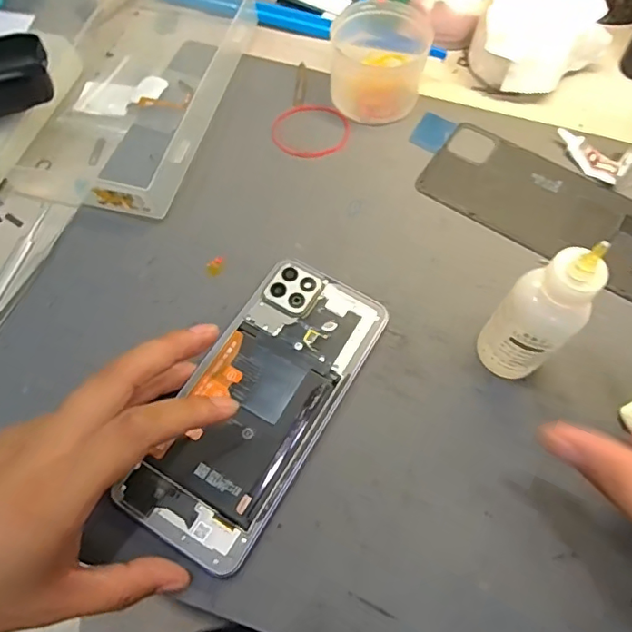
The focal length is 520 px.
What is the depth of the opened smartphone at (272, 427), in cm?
27.2
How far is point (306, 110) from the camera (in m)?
0.36
